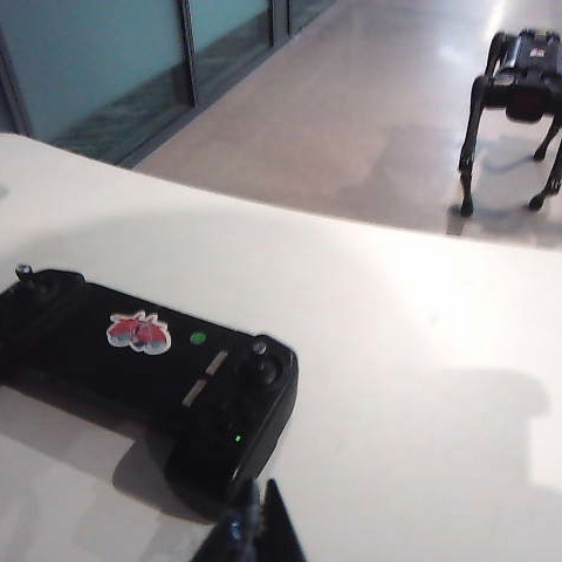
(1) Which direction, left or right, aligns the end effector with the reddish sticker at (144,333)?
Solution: left
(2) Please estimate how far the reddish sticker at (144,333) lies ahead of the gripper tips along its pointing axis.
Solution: 21.4 cm
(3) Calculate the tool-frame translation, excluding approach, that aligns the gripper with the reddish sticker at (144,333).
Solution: left 10.3 cm; down 13.0 cm
